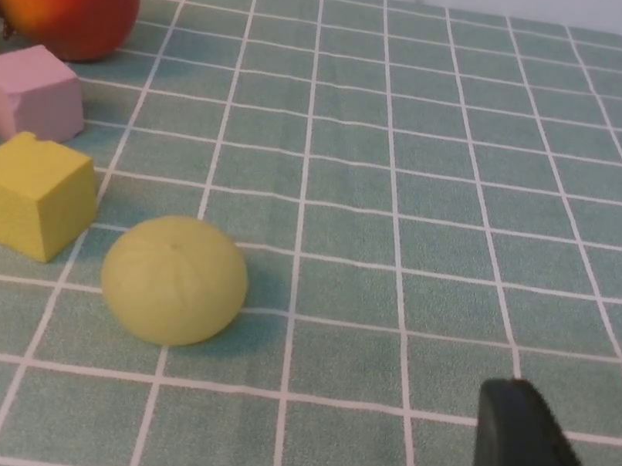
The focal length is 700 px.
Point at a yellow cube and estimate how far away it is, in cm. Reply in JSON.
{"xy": [32, 180], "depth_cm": 28.1}
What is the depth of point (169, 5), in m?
0.487
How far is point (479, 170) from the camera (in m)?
0.395
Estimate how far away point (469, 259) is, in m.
0.339
